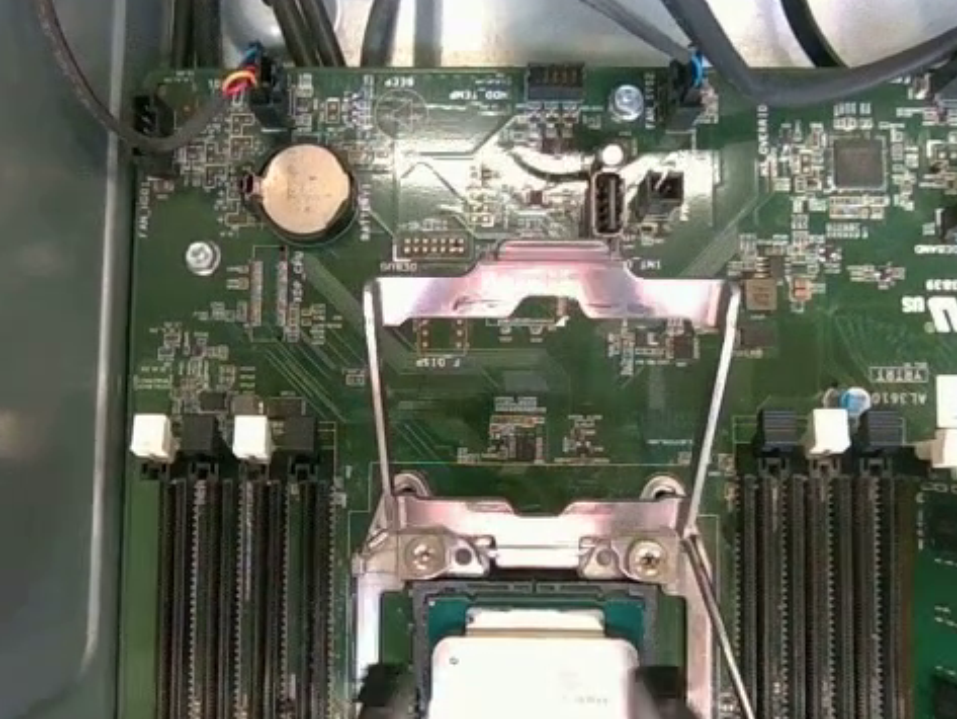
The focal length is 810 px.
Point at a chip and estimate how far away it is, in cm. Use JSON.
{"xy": [856, 156], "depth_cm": 17.7}
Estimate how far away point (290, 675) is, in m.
0.17
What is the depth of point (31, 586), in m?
0.15
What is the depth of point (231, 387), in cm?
17.7
